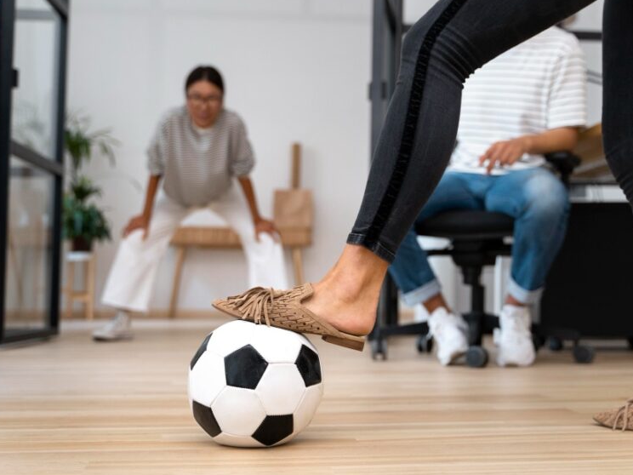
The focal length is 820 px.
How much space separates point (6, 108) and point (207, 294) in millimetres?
3242

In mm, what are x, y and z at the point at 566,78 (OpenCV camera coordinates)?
(797, -507, 2613)

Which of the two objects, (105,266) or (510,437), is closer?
(510,437)

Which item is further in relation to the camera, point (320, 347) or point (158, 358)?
point (320, 347)

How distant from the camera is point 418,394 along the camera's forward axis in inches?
67.8

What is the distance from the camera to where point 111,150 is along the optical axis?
620 centimetres

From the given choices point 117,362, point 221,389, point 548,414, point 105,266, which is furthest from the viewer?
point 105,266

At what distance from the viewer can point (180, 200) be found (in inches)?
153

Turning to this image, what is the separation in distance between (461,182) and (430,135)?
154 centimetres

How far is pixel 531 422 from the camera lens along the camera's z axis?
1331mm

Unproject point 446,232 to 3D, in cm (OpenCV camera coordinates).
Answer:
(40, -1, 254)

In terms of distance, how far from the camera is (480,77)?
2.69m

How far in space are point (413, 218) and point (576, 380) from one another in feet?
3.80

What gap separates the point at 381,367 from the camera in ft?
7.83

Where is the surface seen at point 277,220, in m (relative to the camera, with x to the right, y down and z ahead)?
(-0.29, -0.13, 6.11)

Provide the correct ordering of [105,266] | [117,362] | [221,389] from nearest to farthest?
[221,389], [117,362], [105,266]

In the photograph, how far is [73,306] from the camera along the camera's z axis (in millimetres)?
6032

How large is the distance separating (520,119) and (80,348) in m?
1.81

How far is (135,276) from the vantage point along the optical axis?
12.2ft

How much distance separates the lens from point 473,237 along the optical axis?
2547 mm

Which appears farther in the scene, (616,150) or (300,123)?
(300,123)

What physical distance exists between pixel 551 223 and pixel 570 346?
1167mm

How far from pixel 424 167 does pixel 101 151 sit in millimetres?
5438
